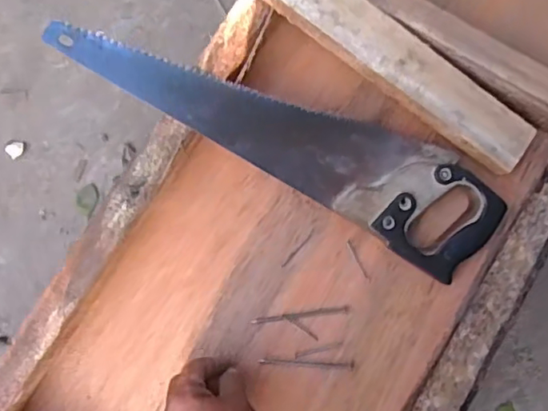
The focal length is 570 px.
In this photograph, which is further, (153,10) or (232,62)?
(153,10)

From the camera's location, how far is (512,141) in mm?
601

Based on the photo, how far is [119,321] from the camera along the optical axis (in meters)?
0.618

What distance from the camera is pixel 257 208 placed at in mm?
631

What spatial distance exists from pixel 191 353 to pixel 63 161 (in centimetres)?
65.6

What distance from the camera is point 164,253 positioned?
0.625 m

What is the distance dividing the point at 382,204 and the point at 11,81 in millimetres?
897

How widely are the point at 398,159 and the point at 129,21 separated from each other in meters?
0.823

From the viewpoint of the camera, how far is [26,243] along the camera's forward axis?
1110mm

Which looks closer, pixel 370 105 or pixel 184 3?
pixel 370 105

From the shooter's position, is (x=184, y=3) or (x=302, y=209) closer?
(x=302, y=209)

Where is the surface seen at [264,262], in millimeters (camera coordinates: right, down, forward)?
(-10, 62, 628)

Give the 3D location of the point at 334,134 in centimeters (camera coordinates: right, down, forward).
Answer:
(6.5, -7.6, 60.5)

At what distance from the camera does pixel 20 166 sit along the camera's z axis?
1125mm

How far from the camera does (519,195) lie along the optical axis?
60.8 cm

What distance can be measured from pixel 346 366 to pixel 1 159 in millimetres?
841

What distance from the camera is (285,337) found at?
24.06 inches

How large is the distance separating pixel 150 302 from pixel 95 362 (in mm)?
83

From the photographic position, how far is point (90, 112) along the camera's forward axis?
1146mm

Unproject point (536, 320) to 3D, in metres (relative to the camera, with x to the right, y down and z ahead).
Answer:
(0.485, 0.212, 1.053)

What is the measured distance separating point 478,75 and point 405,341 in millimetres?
294
